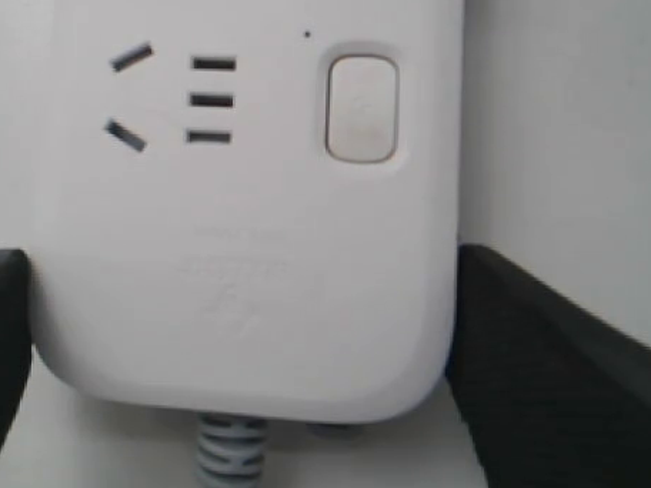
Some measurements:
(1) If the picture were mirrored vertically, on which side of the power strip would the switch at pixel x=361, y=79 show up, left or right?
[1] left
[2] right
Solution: 2
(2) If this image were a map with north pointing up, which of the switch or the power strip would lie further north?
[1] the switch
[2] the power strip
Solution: 1
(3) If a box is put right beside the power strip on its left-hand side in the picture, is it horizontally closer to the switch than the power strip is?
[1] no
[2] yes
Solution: 1
